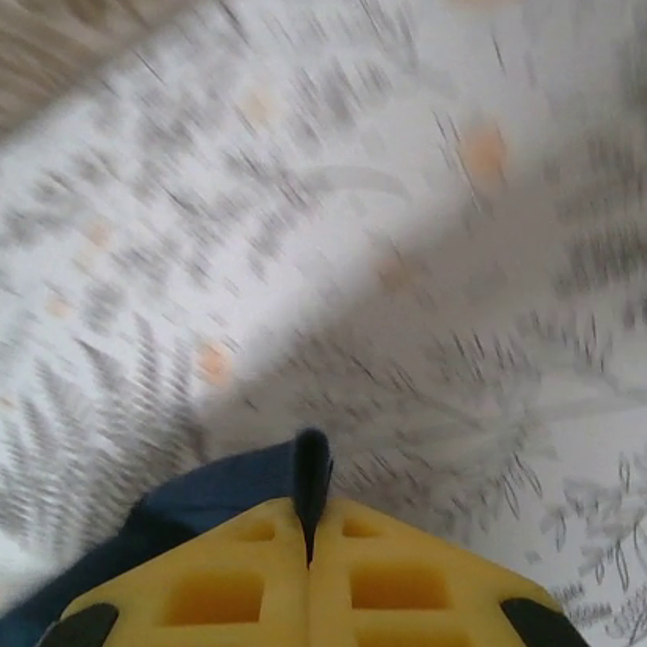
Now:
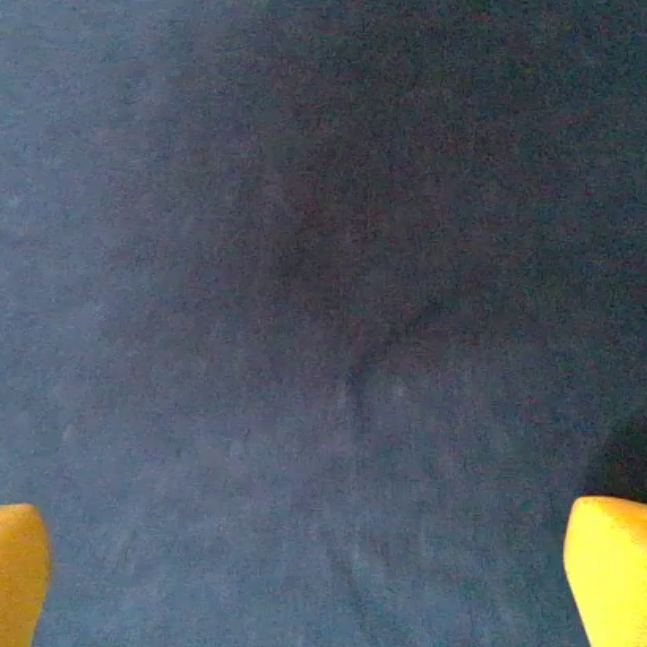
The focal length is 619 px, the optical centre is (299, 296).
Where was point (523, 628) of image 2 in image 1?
out of view
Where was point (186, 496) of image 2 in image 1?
out of view
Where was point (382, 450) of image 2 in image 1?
out of view
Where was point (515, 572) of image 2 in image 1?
out of view
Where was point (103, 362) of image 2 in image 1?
out of view
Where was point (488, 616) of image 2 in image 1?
out of view
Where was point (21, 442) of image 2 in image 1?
out of view
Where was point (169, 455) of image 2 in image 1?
out of view
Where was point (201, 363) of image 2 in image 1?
out of view
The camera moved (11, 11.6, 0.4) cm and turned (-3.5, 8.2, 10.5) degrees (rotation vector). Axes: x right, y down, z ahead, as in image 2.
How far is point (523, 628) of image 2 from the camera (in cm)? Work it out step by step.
Match in image 1: out of view, so can't triangulate
Estimated depth ≈ 10.2 cm
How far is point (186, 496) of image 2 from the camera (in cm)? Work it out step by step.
Match in image 1: out of view, so can't triangulate
Estimated depth ≈ 13.6 cm
